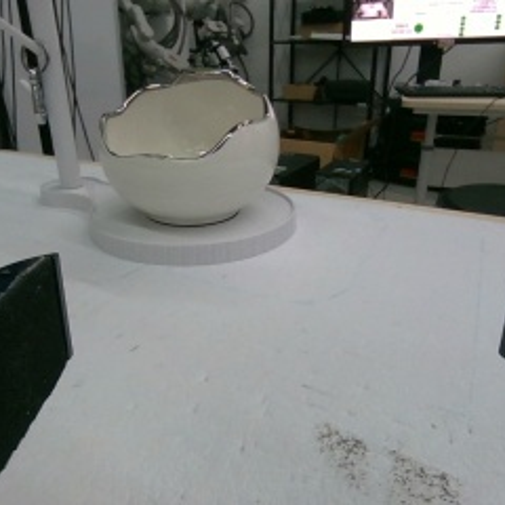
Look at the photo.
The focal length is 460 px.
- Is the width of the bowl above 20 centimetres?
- no
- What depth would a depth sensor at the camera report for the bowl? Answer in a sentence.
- The distance between the camera and the bowl comes out to 38.8 centimetres.
